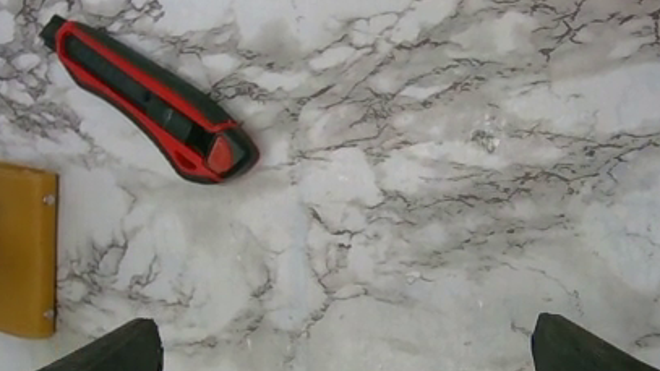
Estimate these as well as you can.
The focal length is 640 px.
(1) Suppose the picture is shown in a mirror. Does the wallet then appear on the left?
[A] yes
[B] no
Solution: B
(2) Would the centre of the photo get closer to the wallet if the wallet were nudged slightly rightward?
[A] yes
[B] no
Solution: A
